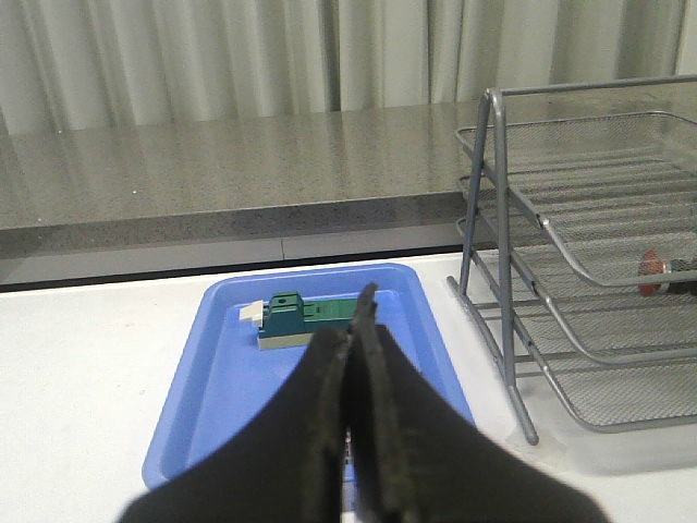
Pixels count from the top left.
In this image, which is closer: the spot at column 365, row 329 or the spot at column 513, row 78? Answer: The spot at column 365, row 329
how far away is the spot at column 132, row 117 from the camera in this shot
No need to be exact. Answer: 121 centimeters
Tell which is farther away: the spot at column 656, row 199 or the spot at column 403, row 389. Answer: The spot at column 656, row 199
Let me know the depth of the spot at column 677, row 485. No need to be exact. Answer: 40 centimeters
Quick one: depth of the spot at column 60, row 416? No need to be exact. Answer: 50 centimeters
